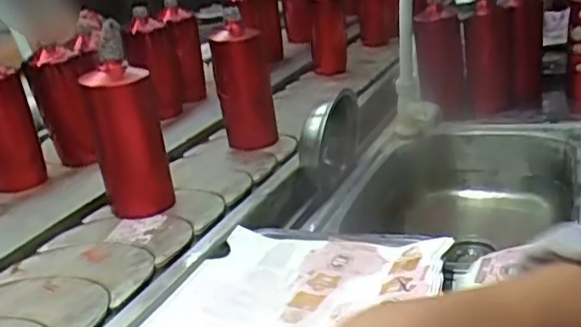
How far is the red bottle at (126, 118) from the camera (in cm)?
80.7
